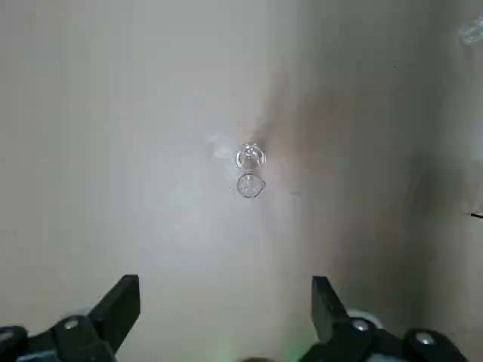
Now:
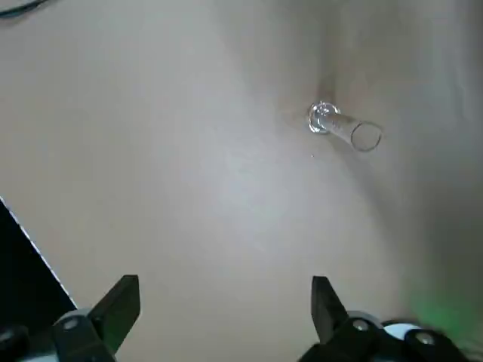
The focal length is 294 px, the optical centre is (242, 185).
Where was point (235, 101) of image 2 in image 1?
[177, 116]
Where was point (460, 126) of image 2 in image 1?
[359, 202]
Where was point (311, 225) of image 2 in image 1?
[213, 249]
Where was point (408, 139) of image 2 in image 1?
[316, 199]
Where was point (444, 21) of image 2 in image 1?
[366, 113]
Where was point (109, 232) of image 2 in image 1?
[16, 198]
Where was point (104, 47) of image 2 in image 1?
[70, 25]
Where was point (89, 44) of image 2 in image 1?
[56, 16]
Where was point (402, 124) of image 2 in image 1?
[314, 185]
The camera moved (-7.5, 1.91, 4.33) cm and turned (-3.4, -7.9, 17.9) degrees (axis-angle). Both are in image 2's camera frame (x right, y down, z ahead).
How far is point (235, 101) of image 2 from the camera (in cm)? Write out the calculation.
Match in image 1: (177, 116)
Lens distortion: small
Without the rotation = (177, 116) rotated by (3.4, 7.9, -17.9) degrees = (197, 117)
Shift in x = 197 - 235 = -38 px
Pixels from centre = 197 - 242 = -45 px
Depth = (focal length · move right - pixels from centre · move ahead) / shift = (294 · (-7.5) - (-45) · 4.33) / (-38) = (-2205 - (-194.85)) / (-38) = -2010.15 / (-38) = 52.9 cm
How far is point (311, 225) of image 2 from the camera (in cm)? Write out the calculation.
Match in image 1: (213, 249)
Lens distortion: small
Without the rotation = (213, 249) rotated by (3.4, 7.9, -17.9) degrees = (271, 231)
Shift in x = 271 - 311 = -40 px
Pixels from centre = 271 - 242 = 29 px
Depth = (focal length · move right - pixels from centre · move ahead) / shift = (294 · (-7.5) - 29 · 4.33) / (-40) = (-2205 - 125.57) / (-40) = -2330.57 / (-40) = 58.3 cm
